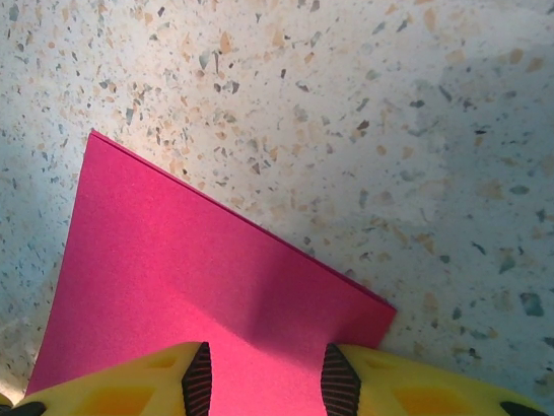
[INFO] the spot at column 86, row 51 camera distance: 0.11 m.
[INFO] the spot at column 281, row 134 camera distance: 0.09 m.
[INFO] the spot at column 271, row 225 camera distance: 0.09 m.
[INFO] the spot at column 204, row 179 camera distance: 0.10 m.
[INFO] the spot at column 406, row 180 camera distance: 0.08 m.
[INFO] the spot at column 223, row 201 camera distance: 0.10 m.
